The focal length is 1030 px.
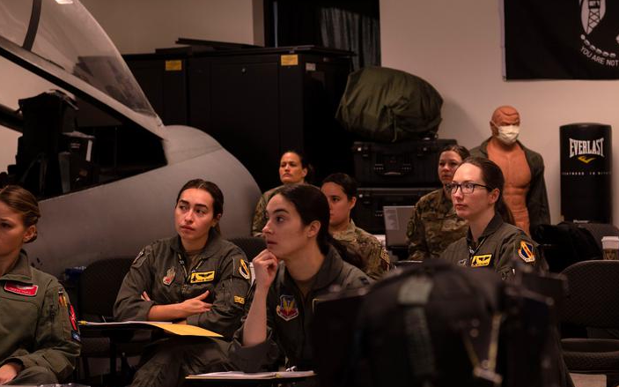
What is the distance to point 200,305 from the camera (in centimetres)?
456

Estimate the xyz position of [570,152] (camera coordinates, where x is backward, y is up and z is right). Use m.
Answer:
(-8.47, 0.34, 2.17)

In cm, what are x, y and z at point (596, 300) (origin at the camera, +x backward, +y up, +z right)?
(-530, -55, 149)

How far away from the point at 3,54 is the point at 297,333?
7.39 feet

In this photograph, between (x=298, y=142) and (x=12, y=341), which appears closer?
(x=12, y=341)

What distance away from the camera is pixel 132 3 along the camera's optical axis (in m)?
10.4

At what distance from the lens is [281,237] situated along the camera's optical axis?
3742mm

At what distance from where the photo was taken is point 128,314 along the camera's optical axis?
4628 millimetres

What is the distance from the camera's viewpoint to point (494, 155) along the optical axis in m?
8.28

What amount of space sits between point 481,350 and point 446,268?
151 millimetres

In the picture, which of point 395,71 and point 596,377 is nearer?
point 596,377

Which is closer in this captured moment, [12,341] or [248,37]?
[12,341]

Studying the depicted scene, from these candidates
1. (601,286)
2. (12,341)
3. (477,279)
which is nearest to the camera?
(477,279)

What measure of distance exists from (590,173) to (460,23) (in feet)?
6.23

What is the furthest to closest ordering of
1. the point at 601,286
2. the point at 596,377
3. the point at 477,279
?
the point at 596,377, the point at 601,286, the point at 477,279

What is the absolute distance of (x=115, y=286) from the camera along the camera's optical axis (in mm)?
5451

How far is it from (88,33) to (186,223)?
1728 millimetres

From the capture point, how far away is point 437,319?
5.07ft

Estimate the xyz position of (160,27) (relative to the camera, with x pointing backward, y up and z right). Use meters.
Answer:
(-10.38, 1.67, -1.50)

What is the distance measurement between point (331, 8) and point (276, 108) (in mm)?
1729

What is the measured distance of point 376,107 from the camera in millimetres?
8687

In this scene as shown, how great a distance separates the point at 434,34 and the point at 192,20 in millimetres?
2469

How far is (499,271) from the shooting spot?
13.3 ft
